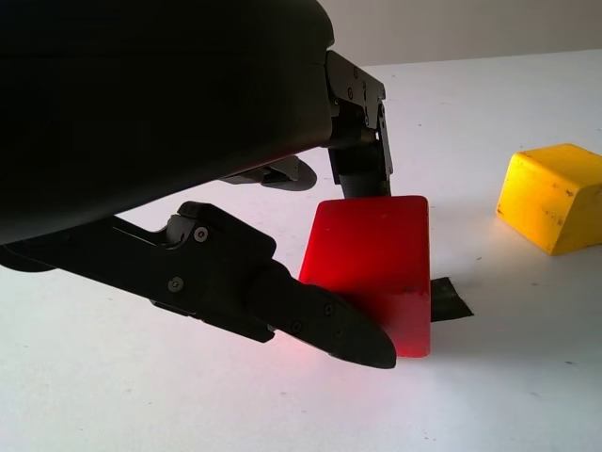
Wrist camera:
point column 391, row 436 to the black tape strip at column 451, row 298 dist ... 8 centimetres
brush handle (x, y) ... Can't see any brush handle
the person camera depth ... No person in view
